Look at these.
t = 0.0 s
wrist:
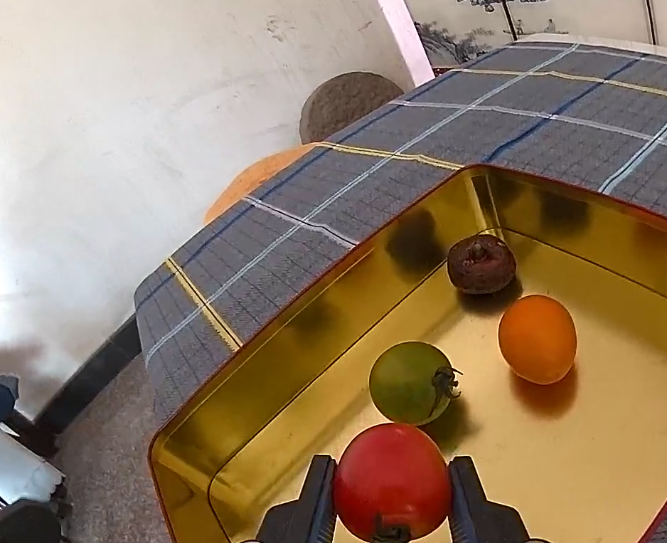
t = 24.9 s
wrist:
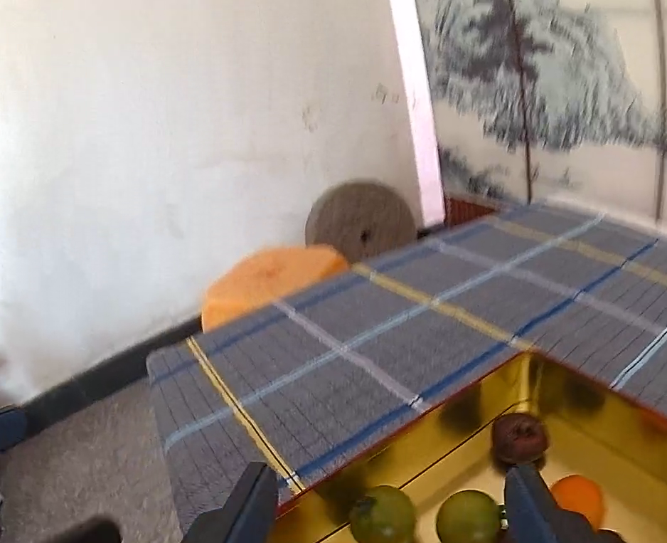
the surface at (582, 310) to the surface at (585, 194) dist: 100.6 cm
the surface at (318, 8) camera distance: 146.3 cm
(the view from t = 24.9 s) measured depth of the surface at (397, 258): 54.6 cm
